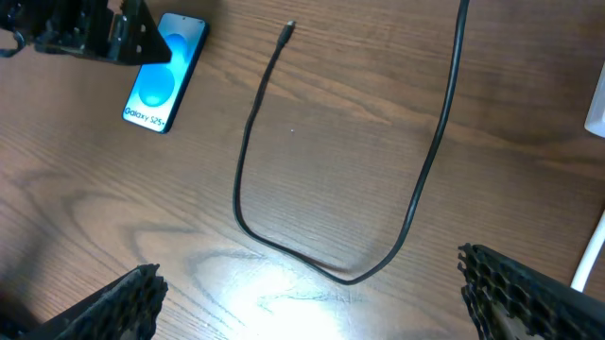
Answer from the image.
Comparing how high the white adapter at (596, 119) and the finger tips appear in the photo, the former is higher.
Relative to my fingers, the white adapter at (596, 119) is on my right.
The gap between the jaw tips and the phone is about 14.5 in.
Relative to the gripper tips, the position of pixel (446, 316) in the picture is lower.
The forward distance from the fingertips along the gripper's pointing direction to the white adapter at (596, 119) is 7.6 in.
